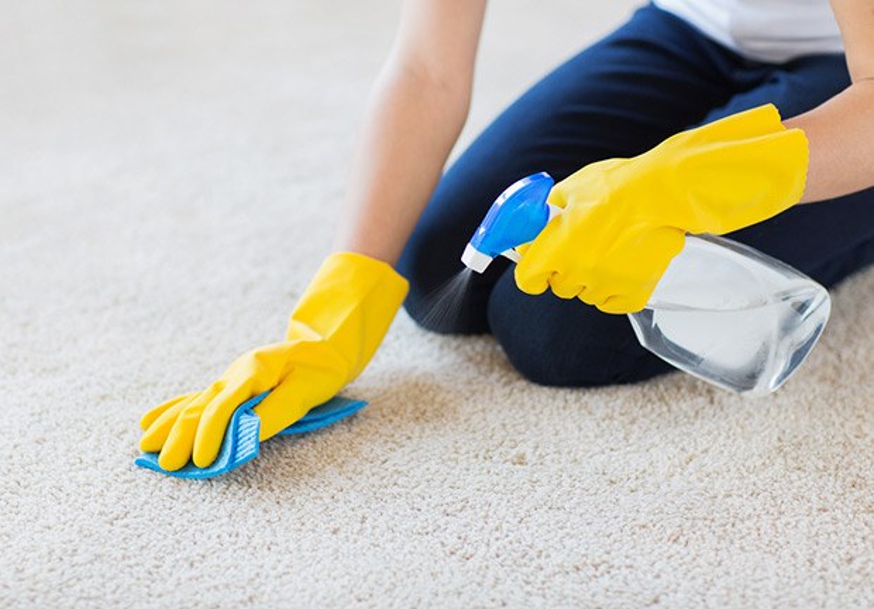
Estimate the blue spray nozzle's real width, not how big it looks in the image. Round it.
4 cm

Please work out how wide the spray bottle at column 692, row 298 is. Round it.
10 cm

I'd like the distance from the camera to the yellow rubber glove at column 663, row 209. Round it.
115 cm

